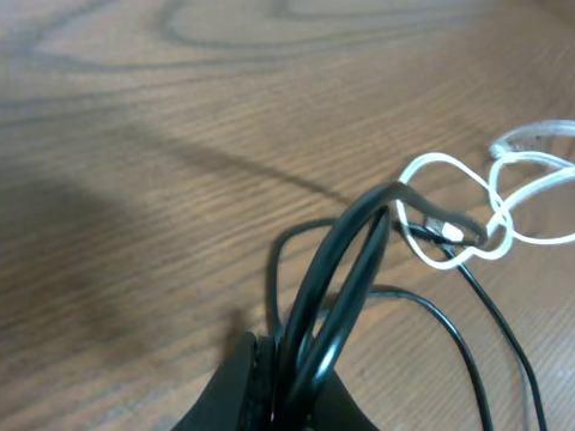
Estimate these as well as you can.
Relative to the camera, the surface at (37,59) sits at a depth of 227 mm.
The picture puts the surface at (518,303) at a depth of 295 mm.
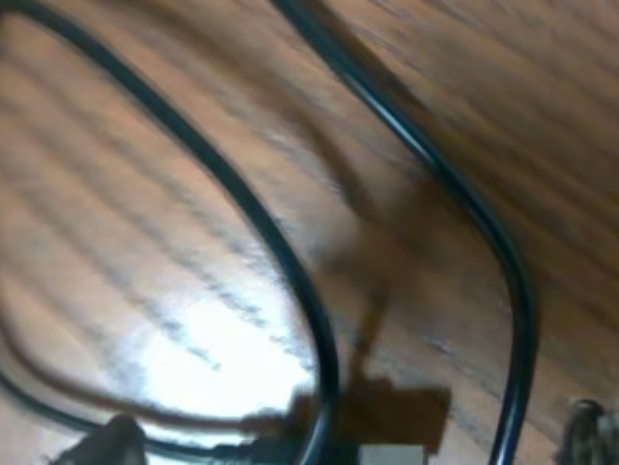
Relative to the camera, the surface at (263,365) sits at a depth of 135 mm.
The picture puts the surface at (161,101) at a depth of 136 mm.
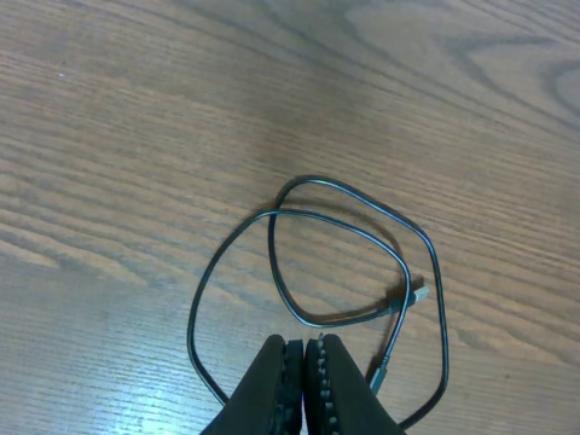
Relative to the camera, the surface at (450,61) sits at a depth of 335 mm.
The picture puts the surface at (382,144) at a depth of 318 mm.
